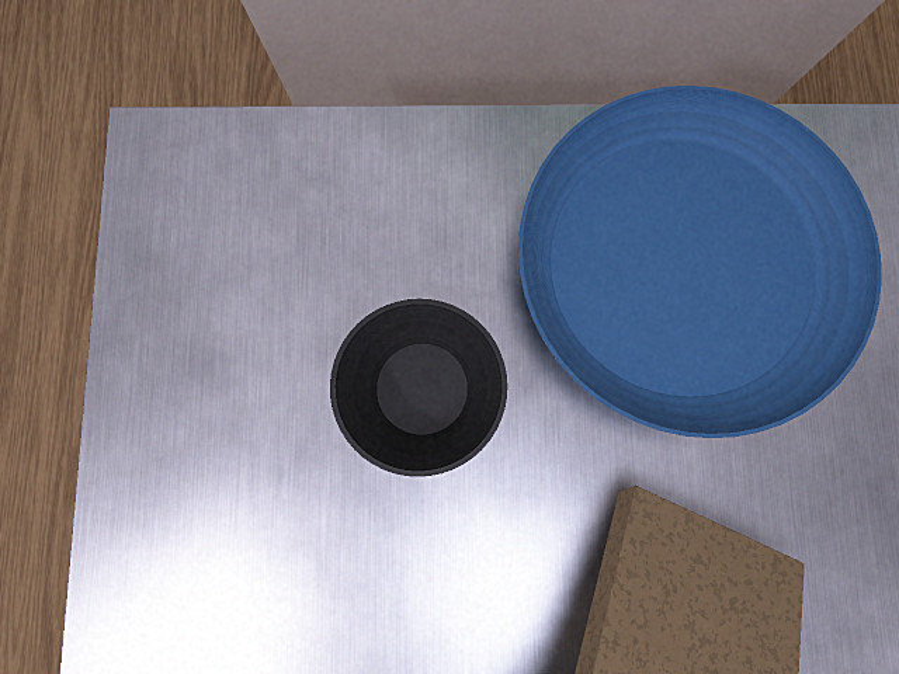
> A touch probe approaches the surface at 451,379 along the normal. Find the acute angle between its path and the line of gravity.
About 0°.
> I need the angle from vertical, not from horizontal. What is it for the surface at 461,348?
About 24°.
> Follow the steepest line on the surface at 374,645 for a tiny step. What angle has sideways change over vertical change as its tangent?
About 90°.
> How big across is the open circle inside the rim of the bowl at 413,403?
About 9.8 cm.
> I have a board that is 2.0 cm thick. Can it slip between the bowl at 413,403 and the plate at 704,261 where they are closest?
Yep.
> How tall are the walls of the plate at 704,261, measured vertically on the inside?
About 2.6 cm.
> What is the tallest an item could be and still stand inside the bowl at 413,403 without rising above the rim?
About 4.5 cm.
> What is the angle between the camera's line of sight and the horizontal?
About 82°.
